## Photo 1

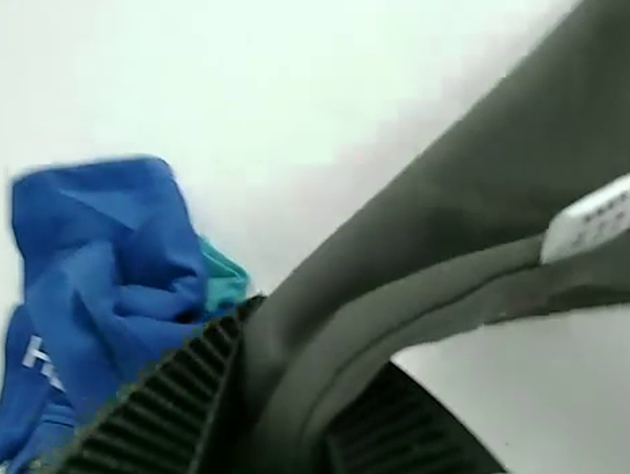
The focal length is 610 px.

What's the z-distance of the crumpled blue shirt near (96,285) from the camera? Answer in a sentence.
The crumpled blue shirt near (96,285) lies at roughly 33.1 cm from the camera.

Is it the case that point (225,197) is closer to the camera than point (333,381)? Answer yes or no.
No

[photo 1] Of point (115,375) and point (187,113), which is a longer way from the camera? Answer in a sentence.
Checking point (115,375) against point (187,113), the farther from the camera turns out to be point (187,113).

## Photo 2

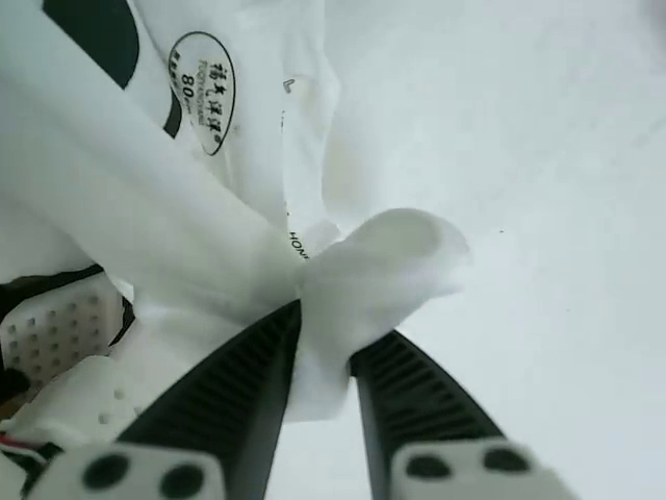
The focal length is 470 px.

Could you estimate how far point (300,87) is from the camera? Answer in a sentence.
Point (300,87) sits 18.2 cm from the camera.

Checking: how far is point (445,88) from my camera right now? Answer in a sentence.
In this image, the depth of point (445,88) is roughly 18.5 cm.

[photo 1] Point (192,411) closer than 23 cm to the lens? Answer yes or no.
Yes

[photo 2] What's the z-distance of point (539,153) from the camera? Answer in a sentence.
Measured from the camera, point (539,153) is 19.4 cm away.

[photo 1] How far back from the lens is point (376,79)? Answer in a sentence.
The estimated depth of point (376,79) from the camera is 35.8 cm.

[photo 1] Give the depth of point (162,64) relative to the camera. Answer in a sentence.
The depth of point (162,64) is 41.3 cm.

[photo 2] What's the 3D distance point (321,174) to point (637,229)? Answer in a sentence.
The distance of point (321,174) from point (637,229) is about 14.1 cm.

